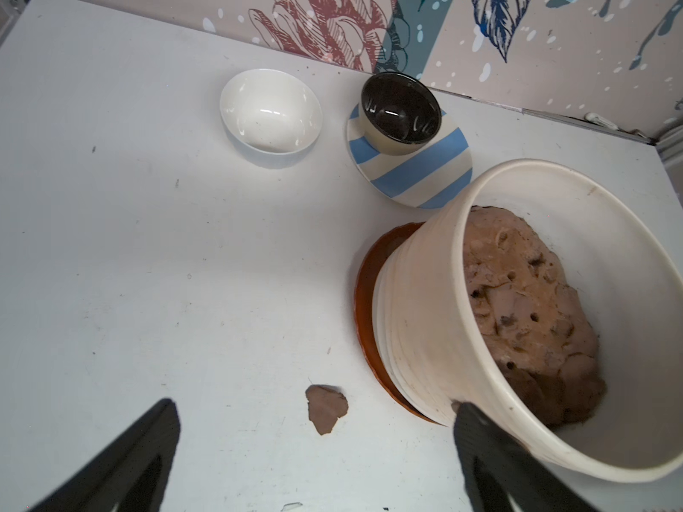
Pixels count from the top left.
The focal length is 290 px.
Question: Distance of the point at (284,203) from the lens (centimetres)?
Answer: about 35.8 cm

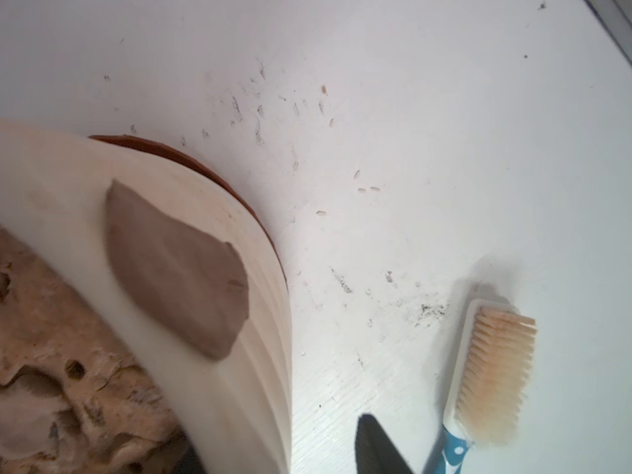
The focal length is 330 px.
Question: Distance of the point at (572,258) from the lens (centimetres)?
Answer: about 24.0 cm

